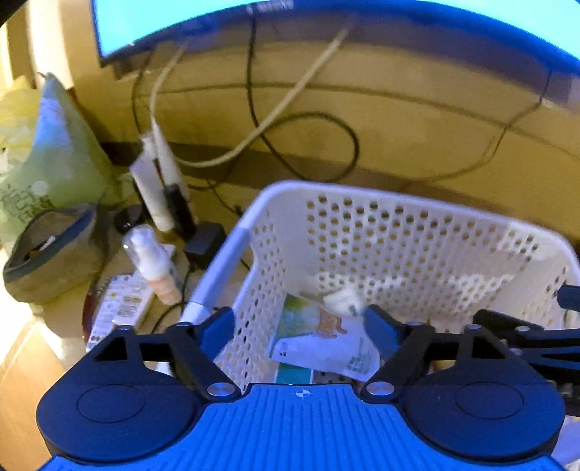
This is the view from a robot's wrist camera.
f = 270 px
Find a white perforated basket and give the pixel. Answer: x=398, y=202
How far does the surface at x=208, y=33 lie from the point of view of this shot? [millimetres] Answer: It's about 329mm away.
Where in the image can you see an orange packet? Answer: There isn't an orange packet in this view.
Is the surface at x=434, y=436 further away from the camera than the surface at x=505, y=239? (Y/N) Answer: N
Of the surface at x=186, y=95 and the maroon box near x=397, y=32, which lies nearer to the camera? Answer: I don't see the maroon box anywhere in the frame.
